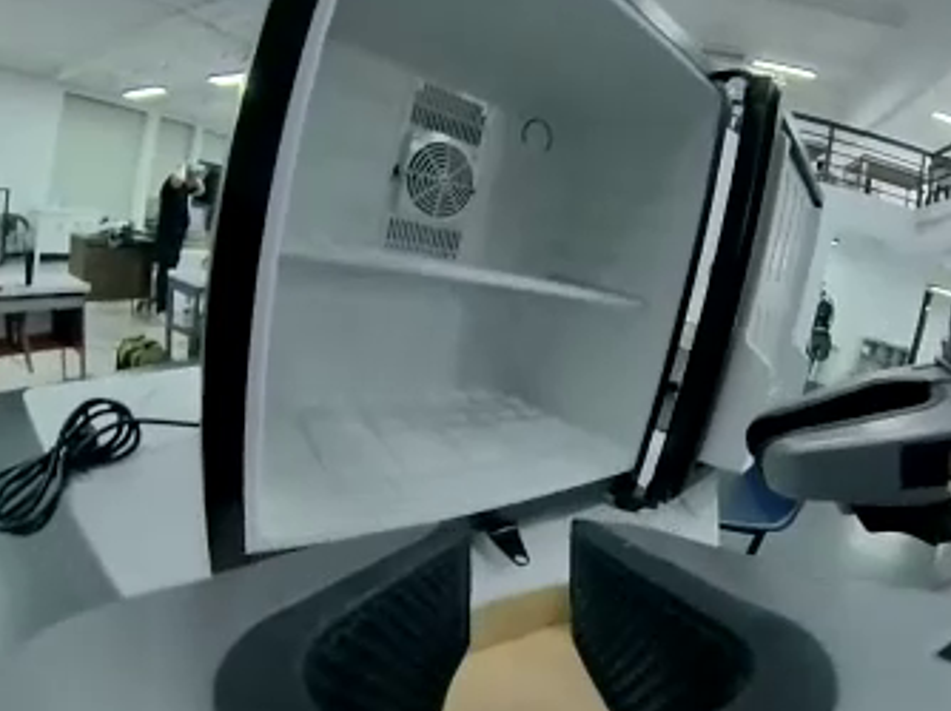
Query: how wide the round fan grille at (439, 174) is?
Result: About 7.7 cm.
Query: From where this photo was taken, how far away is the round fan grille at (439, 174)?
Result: The depth is 44.2 cm.
